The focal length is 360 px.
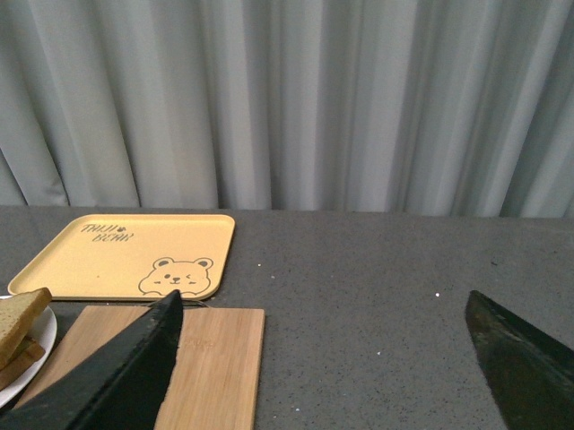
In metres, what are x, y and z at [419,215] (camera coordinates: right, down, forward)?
(0.266, -0.008, 0.720)

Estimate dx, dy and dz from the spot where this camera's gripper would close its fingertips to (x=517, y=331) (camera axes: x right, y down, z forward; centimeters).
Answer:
(4.5, 0.3, -2.0)

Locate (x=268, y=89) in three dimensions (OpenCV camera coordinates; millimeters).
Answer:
(-34, -236, 644)

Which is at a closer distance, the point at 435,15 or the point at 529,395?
the point at 529,395

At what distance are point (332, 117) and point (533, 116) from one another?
0.35 metres

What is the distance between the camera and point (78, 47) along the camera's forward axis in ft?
1.86

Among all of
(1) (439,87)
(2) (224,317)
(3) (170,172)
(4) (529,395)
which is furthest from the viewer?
(3) (170,172)

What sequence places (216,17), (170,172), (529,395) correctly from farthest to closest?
1. (170,172)
2. (216,17)
3. (529,395)

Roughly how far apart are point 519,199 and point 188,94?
676 mm

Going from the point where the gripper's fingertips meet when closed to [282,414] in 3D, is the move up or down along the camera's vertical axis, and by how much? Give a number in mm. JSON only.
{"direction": "down", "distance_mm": 177}

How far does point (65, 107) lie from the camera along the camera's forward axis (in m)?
0.61

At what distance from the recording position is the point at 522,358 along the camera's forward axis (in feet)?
0.26

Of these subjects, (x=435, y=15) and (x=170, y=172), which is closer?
(x=435, y=15)

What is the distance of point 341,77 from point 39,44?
0.51 m

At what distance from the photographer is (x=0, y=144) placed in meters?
0.66

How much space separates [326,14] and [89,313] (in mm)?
560

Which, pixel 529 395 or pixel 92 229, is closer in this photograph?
pixel 529 395

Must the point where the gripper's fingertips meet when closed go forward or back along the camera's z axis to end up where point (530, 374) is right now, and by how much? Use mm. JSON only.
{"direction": "back", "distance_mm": 24}

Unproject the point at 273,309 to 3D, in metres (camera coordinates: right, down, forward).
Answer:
(-0.020, 0.123, 0.488)

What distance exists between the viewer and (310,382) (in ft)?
1.29

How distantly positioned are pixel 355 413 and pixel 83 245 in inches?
20.72

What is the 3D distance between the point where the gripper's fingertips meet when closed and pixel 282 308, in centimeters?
40.2

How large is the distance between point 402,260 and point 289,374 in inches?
11.21

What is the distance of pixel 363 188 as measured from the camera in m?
0.73

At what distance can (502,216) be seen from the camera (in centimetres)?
74.7

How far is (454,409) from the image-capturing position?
0.36 meters

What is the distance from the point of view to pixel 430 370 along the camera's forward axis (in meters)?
0.40
